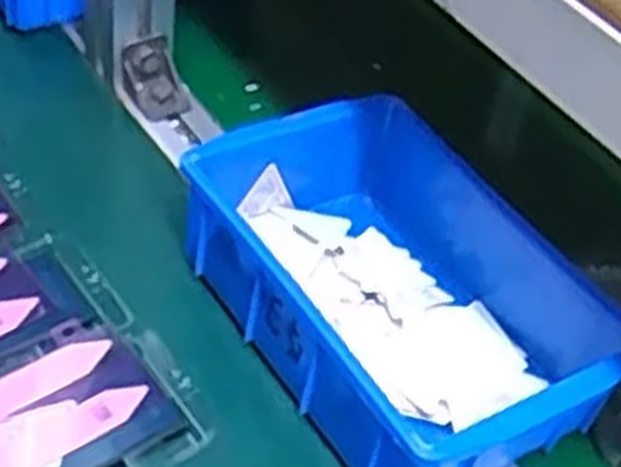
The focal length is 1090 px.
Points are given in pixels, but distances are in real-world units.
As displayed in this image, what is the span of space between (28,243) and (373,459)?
21.6 centimetres

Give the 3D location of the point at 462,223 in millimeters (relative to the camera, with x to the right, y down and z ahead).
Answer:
(82, -5, 588)

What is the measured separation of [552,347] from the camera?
0.532 metres

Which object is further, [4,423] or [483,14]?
[4,423]

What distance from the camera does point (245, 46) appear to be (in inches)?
30.12

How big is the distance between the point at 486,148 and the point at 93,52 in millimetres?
368

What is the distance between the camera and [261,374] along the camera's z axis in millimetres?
515

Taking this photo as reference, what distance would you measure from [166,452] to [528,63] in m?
0.224

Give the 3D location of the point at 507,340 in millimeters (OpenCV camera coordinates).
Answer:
(97, 53, 543)

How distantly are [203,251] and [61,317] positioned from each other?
0.075 metres

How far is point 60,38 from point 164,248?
0.621 ft

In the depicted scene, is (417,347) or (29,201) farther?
(29,201)

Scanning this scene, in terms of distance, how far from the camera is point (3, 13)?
674 mm

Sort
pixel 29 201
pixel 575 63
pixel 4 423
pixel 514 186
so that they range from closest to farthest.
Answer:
pixel 575 63 → pixel 4 423 → pixel 29 201 → pixel 514 186

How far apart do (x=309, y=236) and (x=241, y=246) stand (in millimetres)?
65

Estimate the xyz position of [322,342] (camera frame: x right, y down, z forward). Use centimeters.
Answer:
(0.5, 4.7, 46.6)

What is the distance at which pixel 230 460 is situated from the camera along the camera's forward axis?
0.476 meters

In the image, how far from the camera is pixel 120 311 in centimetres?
52.1

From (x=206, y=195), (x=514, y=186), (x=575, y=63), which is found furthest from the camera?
(x=514, y=186)

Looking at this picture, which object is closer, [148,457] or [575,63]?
[575,63]

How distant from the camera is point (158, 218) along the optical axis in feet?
1.961

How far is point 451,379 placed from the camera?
510mm

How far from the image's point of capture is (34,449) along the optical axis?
1.514ft
